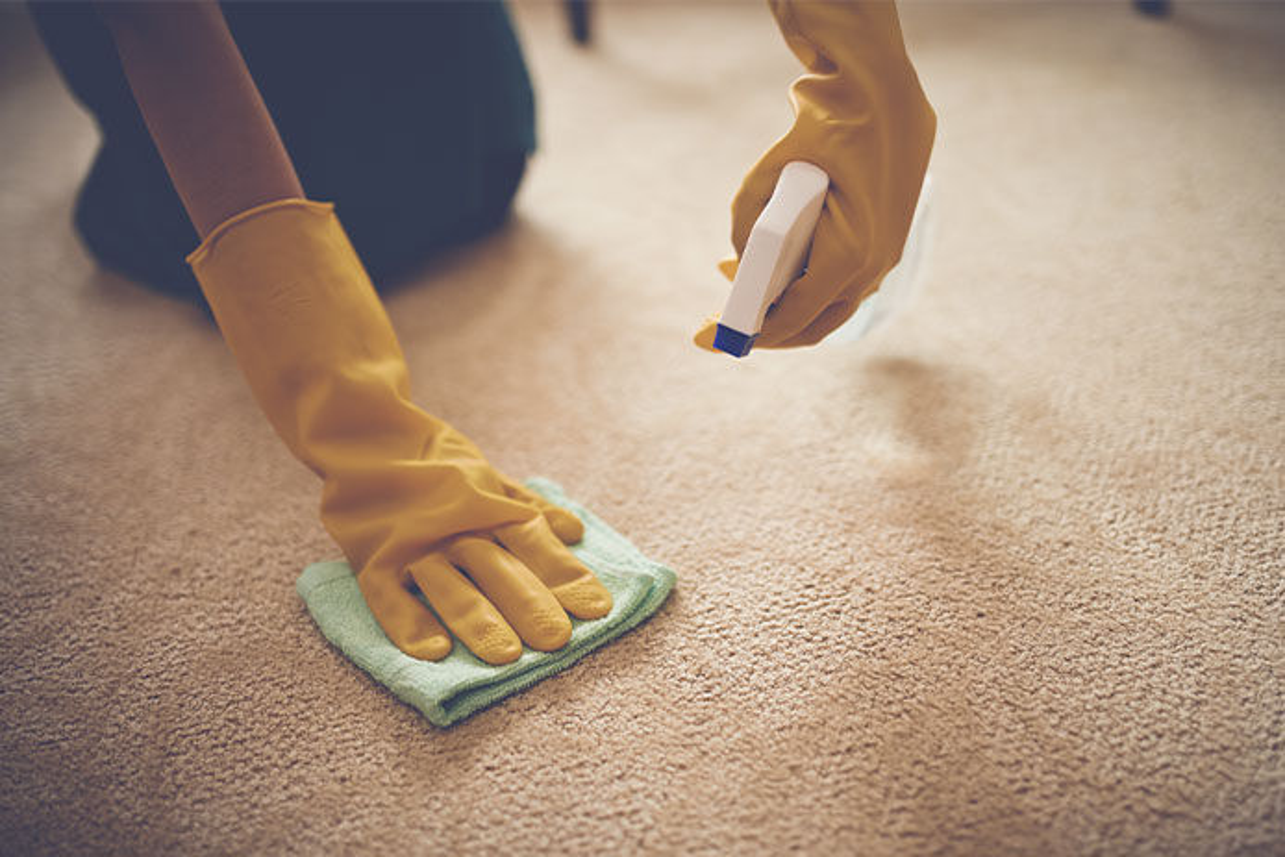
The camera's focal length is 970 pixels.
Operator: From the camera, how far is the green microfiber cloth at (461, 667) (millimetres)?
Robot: 470 millimeters
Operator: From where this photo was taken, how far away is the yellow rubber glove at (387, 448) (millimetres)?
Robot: 514 millimeters
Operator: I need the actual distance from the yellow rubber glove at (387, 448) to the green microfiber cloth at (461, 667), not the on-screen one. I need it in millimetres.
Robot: 123 millimeters
